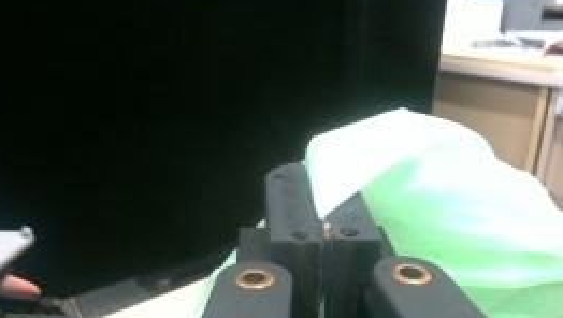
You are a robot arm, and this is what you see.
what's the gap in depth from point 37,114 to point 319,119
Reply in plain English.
The extra depth of point 319,119 over point 37,114 is 0.48m.

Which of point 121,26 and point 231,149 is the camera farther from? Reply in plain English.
Measured from the camera, the farther of point 121,26 and point 231,149 is point 231,149.

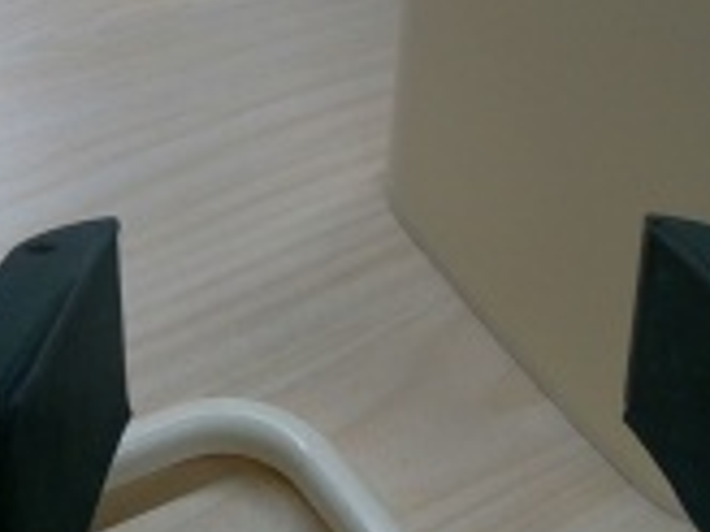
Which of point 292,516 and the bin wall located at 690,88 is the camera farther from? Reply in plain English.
Measured from the camera, the farther of point 292,516 and the bin wall located at 690,88 is point 292,516.

